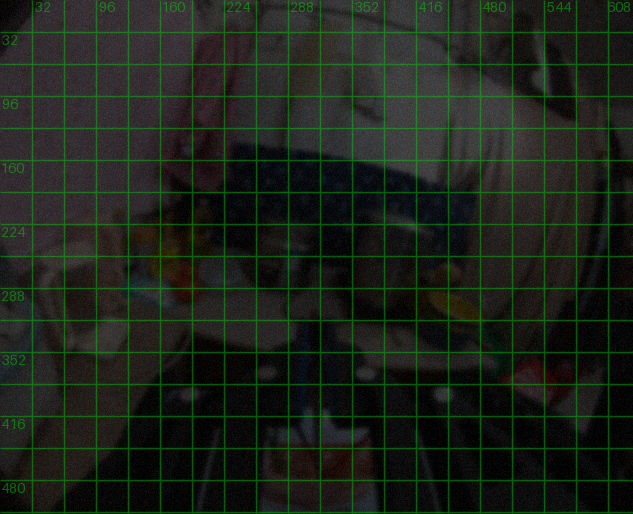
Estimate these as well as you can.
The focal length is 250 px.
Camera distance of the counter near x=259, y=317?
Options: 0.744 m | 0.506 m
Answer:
0.744 m
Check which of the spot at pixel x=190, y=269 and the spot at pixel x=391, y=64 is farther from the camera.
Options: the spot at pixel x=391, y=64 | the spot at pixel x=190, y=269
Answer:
the spot at pixel x=391, y=64
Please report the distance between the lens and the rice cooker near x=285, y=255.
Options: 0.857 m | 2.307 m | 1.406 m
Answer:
0.857 m
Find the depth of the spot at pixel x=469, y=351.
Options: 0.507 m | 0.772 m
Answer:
0.772 m
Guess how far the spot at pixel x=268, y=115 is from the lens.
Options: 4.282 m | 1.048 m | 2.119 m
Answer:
1.048 m
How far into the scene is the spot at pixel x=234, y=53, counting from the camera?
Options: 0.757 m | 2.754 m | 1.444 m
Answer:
0.757 m
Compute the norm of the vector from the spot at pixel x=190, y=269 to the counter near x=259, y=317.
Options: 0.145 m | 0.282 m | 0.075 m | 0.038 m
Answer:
0.282 m
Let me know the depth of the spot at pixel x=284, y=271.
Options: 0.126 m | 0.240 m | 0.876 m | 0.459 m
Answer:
0.876 m
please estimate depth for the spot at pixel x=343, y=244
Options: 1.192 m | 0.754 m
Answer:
1.192 m
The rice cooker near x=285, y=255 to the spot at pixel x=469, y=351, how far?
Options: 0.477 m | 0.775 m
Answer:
0.775 m
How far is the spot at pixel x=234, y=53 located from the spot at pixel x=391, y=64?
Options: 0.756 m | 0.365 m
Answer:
0.756 m
